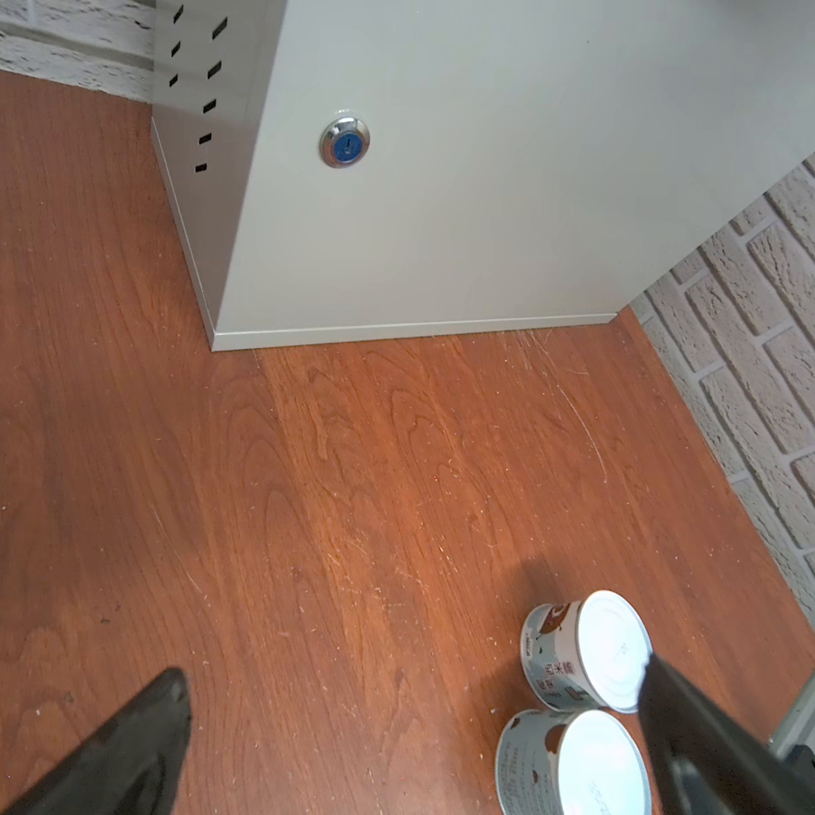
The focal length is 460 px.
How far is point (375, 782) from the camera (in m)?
0.277
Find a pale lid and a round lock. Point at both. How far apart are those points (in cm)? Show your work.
Pale lid: at (612, 632), depth ≈ 33.5 cm
Round lock: at (344, 140), depth ≈ 22.8 cm
Difference in the image plane ≈ 32.8 cm
Depth difference = 33.5 - 22.8 = 10.7 cm
Straight-line distance = √(difference in the image plane² + depth difference²) = √(32.8² + 10.7²) = 34.5 cm
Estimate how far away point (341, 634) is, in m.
0.303
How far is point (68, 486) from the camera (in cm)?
26.4
